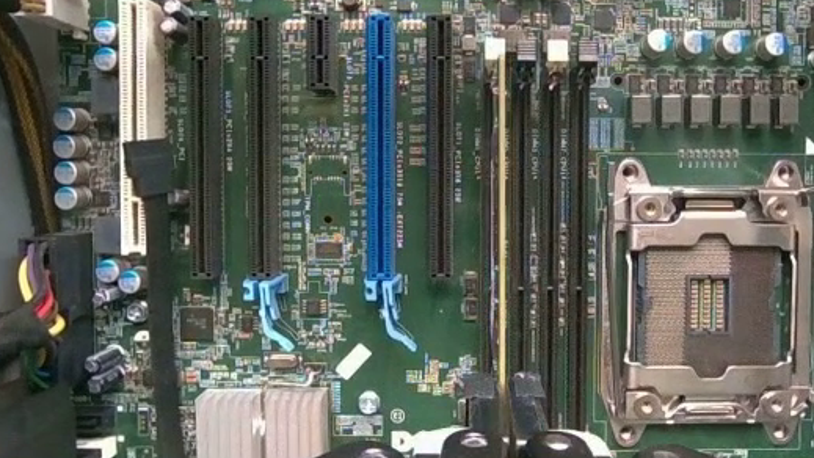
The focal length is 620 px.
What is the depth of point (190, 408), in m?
0.220
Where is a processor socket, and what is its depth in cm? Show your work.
Location: (711, 298)
Opposite edges: (704, 187), (709, 422)
Span in pixels = √((709 - 704)² + (422 - 187)²) = 235 px
Real span ≈ 8.3 cm
Depth = focal length × real span / span in pixels = 620 × 8.3 / 235 = 21.9 cm
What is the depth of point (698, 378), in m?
0.216
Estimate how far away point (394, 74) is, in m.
0.215
